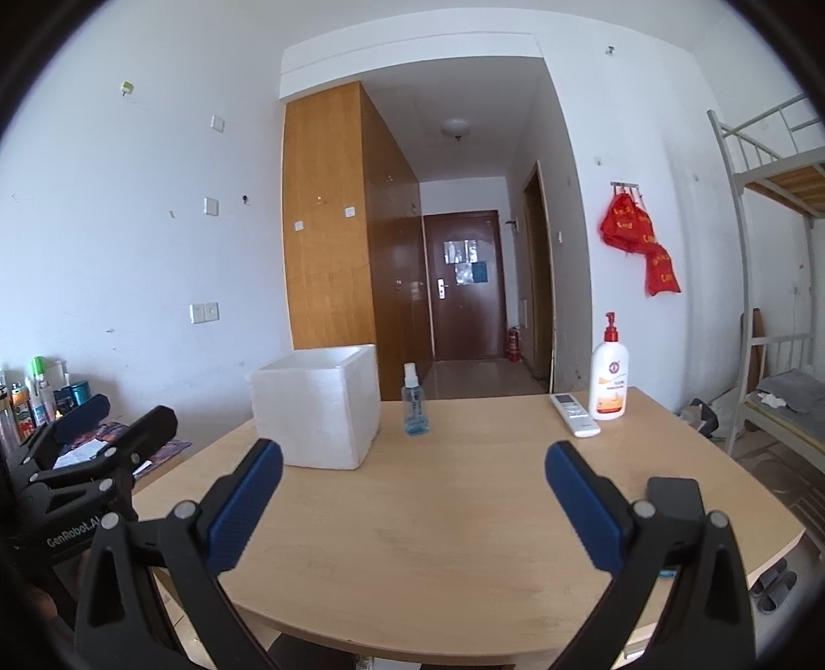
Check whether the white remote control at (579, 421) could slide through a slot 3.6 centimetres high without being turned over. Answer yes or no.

yes

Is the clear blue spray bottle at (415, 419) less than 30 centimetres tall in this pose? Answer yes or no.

yes

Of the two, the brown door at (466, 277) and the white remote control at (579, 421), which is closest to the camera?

white remote control

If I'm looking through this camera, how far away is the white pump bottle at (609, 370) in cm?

48.2

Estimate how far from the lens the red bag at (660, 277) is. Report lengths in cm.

132.8

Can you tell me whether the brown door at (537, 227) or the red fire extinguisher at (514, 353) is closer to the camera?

brown door

